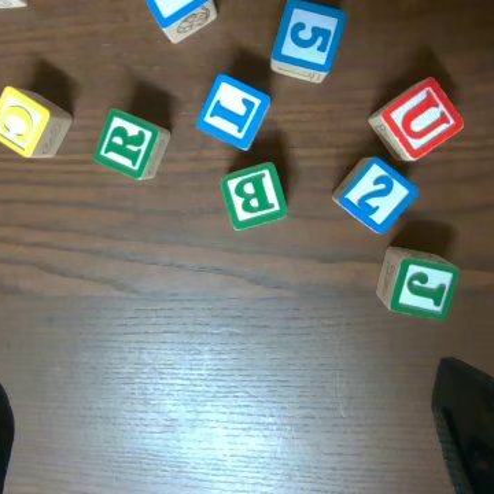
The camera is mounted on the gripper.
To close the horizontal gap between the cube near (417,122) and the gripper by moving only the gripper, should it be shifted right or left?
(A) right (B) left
A
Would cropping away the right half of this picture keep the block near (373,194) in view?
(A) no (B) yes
A
